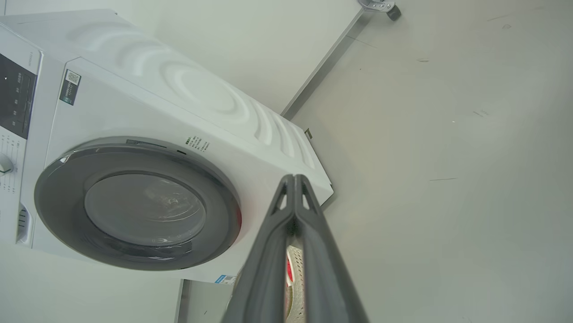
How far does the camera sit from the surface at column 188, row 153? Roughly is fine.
Approximately 0.49 m
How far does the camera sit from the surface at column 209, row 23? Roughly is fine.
Approximately 0.89 m
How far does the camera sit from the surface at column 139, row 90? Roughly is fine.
Approximately 0.44 m
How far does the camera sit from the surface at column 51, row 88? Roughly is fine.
Approximately 0.36 m
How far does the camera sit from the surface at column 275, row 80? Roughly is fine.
Approximately 1.08 m
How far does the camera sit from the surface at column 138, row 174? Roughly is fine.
Approximately 0.49 m
